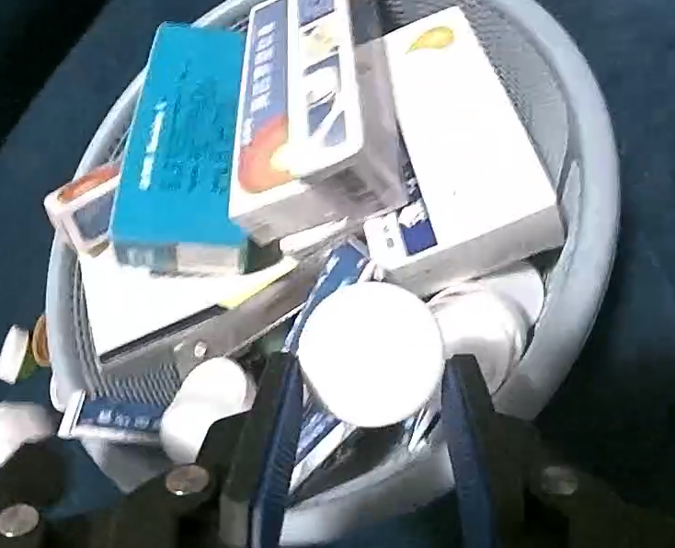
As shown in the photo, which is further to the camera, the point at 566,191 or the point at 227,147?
the point at 227,147

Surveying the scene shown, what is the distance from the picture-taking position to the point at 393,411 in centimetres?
11.6

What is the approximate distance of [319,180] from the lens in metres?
0.166

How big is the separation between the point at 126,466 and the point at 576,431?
0.172 m

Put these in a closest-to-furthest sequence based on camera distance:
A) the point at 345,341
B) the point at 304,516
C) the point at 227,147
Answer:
the point at 345,341
the point at 304,516
the point at 227,147

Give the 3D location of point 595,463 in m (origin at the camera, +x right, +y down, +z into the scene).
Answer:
(0.095, 0.072, 0.186)

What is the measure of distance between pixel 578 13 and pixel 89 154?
0.273m

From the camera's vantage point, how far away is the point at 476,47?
0.196m

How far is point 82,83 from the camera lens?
0.452 m

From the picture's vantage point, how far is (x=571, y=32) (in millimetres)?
256

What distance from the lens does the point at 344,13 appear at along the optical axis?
0.596 ft

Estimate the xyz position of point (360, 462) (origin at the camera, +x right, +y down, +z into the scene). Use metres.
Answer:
(0.007, 0.064, 0.184)

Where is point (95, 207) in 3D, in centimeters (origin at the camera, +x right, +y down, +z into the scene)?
(-10.9, -2.9, 23.5)

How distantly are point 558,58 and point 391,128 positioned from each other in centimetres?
6.4

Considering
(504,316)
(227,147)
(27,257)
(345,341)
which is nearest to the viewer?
(345,341)

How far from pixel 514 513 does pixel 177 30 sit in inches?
10.21

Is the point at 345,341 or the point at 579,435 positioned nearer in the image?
the point at 345,341

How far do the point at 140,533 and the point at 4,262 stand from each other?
1.407 feet

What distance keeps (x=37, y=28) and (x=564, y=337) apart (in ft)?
1.713

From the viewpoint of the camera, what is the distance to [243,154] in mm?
210

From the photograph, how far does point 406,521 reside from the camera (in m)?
0.212

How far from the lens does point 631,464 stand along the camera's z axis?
0.180 meters
